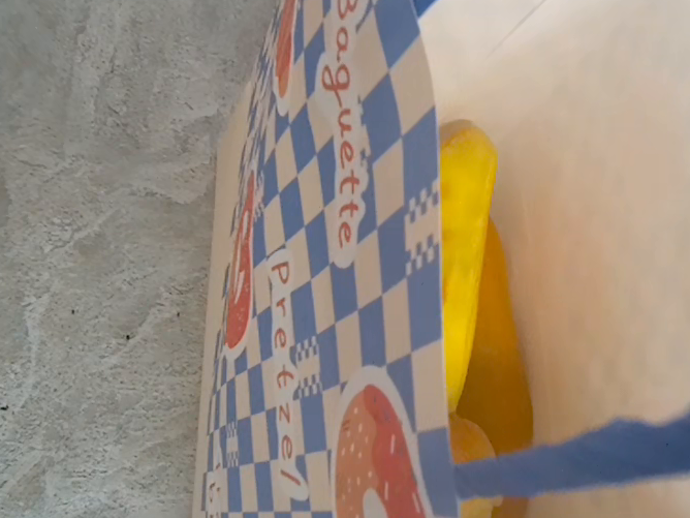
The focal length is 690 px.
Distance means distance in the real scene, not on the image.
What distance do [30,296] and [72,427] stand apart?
0.060 m

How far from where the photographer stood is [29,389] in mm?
335

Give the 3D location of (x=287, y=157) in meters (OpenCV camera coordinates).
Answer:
(-0.012, -0.022, 0.163)

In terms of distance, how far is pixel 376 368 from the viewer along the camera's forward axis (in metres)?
0.113

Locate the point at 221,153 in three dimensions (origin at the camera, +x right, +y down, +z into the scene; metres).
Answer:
(-0.062, -0.052, 0.377)

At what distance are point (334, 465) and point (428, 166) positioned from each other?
0.195 feet

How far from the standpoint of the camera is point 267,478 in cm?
18.1

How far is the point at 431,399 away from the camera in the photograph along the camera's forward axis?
0.096 metres

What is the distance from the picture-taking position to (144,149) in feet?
1.242

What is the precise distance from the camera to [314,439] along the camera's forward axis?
0.469 feet

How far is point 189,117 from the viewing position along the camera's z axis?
0.390 meters

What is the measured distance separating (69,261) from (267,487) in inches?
8.33

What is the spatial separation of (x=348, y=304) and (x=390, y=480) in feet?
0.103

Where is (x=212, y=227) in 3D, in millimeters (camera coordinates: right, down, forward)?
(-67, -15, 378)

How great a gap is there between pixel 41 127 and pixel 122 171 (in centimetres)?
4.1

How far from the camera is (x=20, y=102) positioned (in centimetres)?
36.6

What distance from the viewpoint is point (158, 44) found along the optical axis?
0.396m
